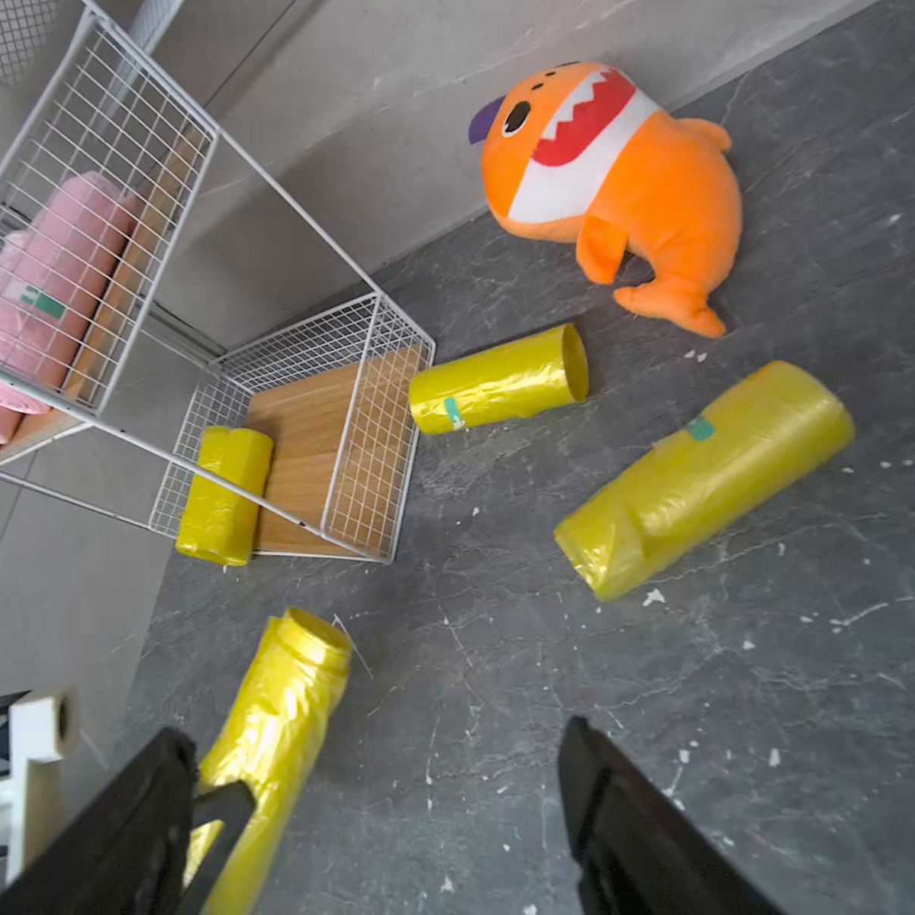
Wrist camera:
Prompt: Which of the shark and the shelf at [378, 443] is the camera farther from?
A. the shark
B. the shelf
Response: B. the shelf

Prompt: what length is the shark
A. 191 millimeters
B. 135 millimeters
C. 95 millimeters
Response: A. 191 millimeters

